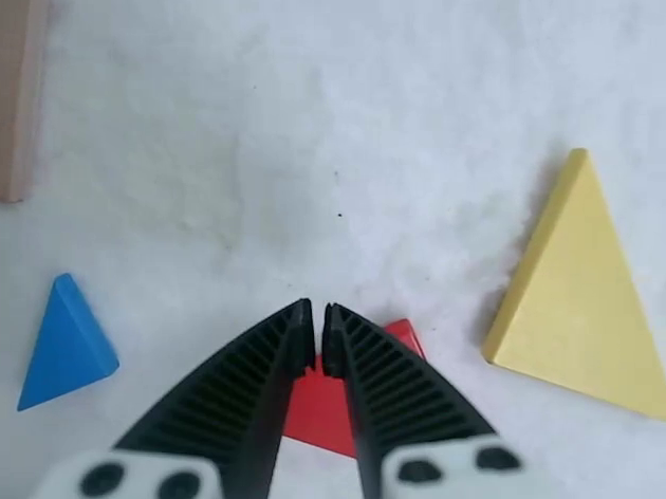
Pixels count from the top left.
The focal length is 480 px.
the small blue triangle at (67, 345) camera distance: 15.0 cm
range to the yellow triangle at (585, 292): 14.4 cm
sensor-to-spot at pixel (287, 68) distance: 13.6 cm
